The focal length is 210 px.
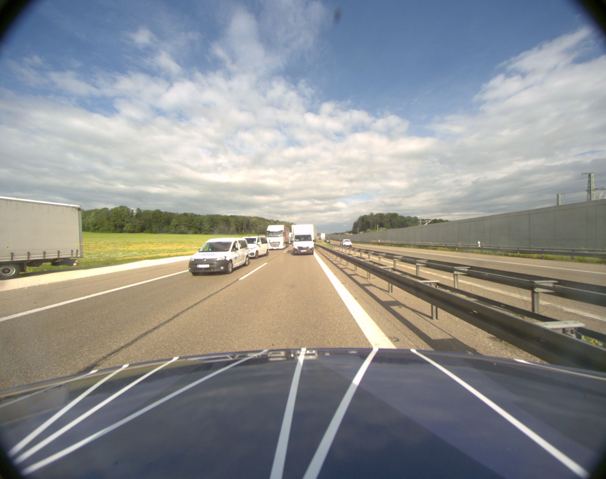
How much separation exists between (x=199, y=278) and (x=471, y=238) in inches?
1440

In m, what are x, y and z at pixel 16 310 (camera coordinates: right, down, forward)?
(-7.75, 1.84, 5.74)

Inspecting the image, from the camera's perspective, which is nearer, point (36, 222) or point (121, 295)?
point (121, 295)

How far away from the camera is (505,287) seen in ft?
13.9

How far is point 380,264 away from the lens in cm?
1347

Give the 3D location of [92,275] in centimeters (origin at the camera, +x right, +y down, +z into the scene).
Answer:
(-1183, 190, 1192)

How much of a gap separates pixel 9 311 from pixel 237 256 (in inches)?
281

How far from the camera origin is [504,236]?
26.4 meters

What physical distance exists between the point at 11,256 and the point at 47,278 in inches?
66.2

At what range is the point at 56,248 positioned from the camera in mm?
12054

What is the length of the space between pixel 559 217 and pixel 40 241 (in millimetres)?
40275

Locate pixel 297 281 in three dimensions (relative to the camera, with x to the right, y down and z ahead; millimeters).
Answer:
(-246, 1563, 8421)

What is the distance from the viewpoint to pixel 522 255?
19.8 meters

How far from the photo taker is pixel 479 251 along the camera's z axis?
24916 mm

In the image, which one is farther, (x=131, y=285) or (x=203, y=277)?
(x=203, y=277)

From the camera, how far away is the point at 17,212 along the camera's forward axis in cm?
1071

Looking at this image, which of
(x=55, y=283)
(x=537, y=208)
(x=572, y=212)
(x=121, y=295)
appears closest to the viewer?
(x=121, y=295)

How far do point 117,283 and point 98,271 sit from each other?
672 centimetres

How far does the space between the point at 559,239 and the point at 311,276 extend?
27.2m

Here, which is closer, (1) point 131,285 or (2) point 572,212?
(1) point 131,285

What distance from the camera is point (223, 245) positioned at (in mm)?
13564

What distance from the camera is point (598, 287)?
7156 millimetres

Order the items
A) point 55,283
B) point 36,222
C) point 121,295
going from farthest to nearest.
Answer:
point 36,222 > point 55,283 > point 121,295
